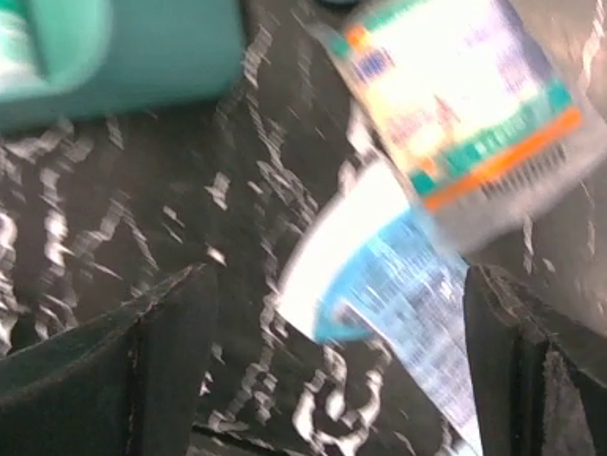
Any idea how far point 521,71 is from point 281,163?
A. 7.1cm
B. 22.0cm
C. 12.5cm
C
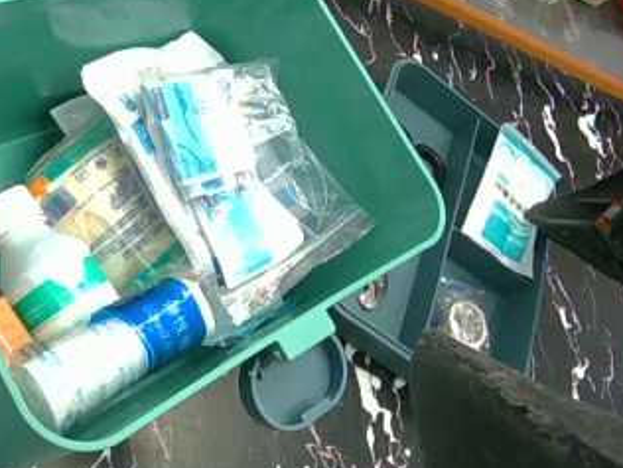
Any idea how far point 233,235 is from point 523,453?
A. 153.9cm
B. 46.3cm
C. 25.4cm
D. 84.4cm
C
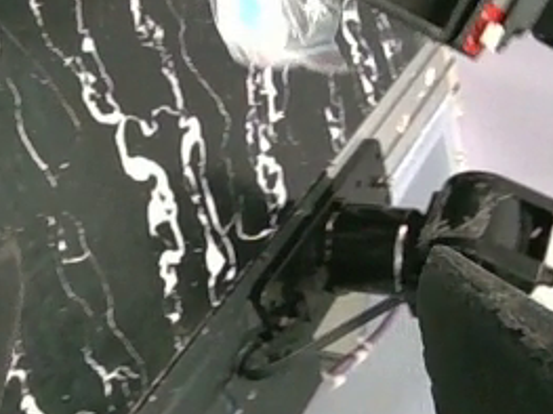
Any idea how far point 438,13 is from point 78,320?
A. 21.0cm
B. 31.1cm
A
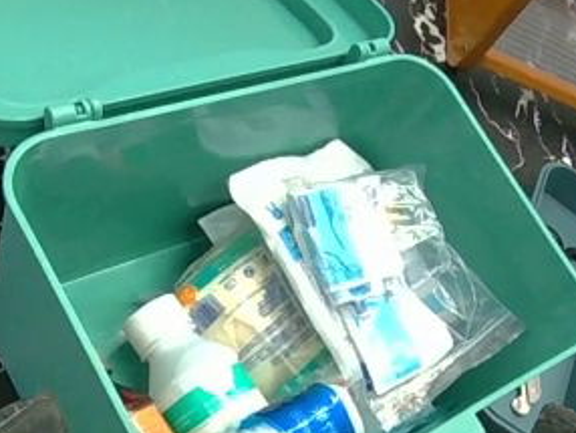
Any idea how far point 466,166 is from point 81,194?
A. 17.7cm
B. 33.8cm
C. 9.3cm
A
